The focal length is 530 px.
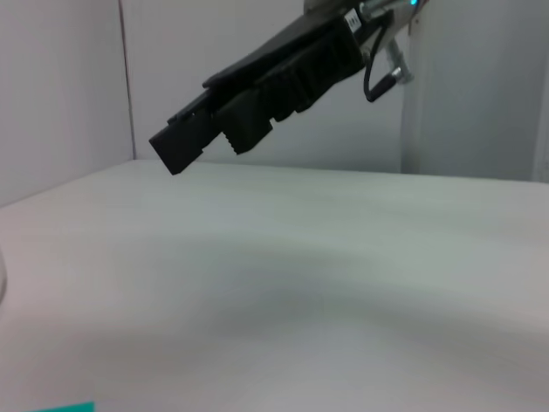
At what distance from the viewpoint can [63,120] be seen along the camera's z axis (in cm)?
65.5

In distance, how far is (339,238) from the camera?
470mm

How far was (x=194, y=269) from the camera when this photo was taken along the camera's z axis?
0.408 m

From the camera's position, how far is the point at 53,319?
13.29 inches

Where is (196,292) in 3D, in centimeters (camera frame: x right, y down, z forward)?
(-5.4, 6.1, 37.0)

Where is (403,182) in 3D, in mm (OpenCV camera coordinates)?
(159, -28, 657)

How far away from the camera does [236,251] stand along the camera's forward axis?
44.3 centimetres

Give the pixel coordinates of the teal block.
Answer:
(57, 410)

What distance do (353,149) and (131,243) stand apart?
0.377 m

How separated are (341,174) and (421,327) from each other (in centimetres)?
39.8

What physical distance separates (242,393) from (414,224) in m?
0.292

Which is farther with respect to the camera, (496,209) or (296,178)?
(296,178)

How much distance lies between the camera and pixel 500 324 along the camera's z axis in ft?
1.068

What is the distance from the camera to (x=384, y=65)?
2.322ft

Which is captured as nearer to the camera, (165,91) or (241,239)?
(241,239)

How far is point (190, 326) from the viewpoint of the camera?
325mm

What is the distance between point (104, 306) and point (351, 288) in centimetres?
16.8
